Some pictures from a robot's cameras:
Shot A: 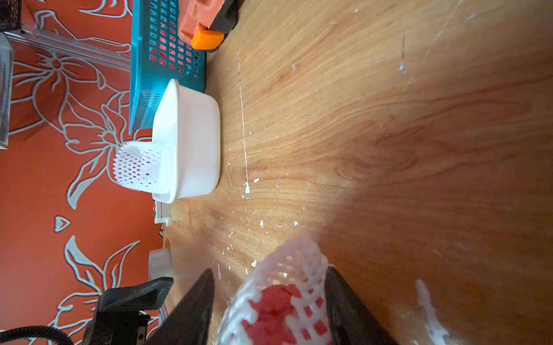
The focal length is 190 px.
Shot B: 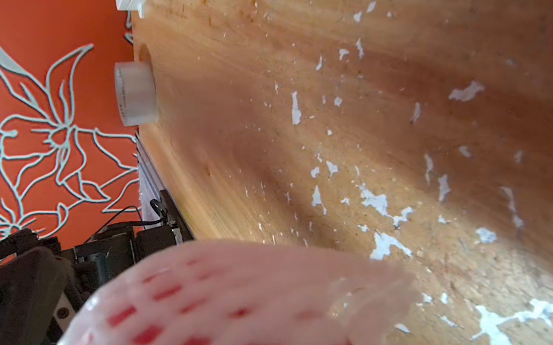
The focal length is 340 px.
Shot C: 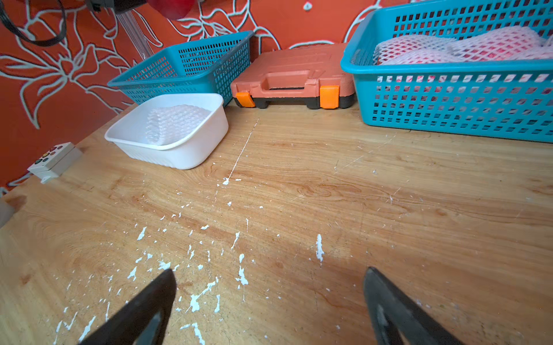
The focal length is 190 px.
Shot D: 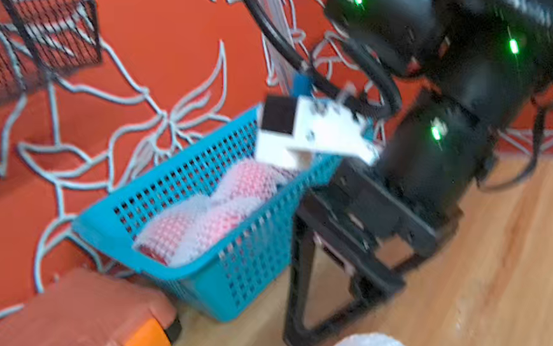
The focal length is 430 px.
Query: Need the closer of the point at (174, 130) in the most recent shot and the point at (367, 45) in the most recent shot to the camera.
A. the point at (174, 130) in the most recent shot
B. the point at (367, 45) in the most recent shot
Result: B
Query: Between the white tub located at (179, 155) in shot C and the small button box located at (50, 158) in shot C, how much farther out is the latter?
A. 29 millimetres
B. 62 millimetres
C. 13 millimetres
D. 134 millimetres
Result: D
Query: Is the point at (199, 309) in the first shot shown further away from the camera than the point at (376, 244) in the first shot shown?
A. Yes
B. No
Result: B
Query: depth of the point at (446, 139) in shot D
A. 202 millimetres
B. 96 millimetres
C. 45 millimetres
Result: A
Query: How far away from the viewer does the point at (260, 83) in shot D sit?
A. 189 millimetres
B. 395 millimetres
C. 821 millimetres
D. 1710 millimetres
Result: C
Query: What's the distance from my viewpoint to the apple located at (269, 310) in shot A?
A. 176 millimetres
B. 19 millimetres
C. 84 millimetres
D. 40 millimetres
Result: C
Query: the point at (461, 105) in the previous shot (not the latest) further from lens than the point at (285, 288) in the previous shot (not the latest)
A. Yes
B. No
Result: A
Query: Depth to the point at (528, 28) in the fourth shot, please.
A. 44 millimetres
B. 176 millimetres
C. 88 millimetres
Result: B
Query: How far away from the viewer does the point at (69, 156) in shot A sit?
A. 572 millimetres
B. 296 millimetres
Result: A
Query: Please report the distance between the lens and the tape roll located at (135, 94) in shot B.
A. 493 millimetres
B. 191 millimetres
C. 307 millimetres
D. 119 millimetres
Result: A
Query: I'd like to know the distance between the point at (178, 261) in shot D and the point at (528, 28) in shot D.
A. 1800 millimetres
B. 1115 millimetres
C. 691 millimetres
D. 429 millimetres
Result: D
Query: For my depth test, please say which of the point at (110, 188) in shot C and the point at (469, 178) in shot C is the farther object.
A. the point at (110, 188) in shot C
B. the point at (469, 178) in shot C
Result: A
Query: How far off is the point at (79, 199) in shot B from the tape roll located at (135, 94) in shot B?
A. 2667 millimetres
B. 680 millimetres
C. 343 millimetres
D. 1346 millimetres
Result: C
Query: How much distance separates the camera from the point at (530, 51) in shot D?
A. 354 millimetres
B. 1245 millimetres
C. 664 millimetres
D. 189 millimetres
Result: D
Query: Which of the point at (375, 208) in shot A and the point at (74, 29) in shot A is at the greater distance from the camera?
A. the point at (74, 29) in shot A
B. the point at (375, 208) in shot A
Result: A
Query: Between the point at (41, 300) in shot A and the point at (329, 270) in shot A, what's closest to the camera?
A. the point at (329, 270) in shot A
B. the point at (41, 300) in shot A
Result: A
